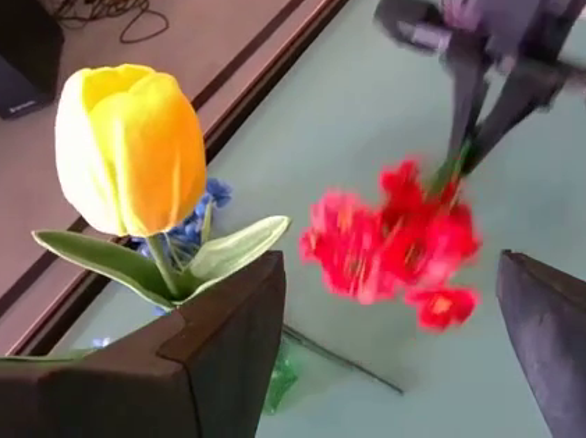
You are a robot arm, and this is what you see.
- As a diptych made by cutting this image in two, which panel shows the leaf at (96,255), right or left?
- left
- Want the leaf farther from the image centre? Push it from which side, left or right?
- right
